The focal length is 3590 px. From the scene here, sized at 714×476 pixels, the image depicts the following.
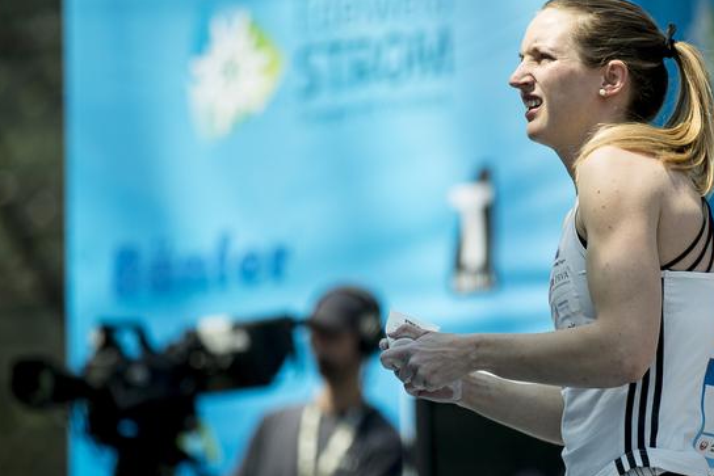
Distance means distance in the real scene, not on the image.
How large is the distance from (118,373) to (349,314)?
1094 millimetres

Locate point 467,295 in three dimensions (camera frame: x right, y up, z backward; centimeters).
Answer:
(39, -21, -1278)

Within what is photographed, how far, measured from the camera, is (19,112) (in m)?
22.5

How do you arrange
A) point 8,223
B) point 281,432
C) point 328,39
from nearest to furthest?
point 281,432, point 328,39, point 8,223

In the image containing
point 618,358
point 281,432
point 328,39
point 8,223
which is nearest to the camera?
point 618,358

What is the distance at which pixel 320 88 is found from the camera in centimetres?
1429

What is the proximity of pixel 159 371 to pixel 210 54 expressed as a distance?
15.8 ft

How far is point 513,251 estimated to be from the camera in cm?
1248

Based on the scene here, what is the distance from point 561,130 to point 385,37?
25.4 feet

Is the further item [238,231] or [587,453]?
[238,231]

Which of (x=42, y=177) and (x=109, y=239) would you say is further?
(x=42, y=177)

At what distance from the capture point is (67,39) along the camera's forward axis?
15872 millimetres

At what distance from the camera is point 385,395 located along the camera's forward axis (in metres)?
13.2

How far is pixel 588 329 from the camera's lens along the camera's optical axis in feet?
18.7

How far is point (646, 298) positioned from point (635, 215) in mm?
144

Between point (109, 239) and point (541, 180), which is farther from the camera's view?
point (109, 239)

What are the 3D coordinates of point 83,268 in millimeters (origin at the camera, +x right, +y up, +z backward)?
(-1163, -128, -15309)

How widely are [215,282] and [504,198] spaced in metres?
2.22

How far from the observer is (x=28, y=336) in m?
22.2

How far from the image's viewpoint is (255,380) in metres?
10.4

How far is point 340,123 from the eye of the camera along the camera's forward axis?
14.1 metres

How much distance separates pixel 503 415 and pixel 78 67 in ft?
31.0

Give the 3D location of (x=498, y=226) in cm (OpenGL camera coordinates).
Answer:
(50, 4, -1266)
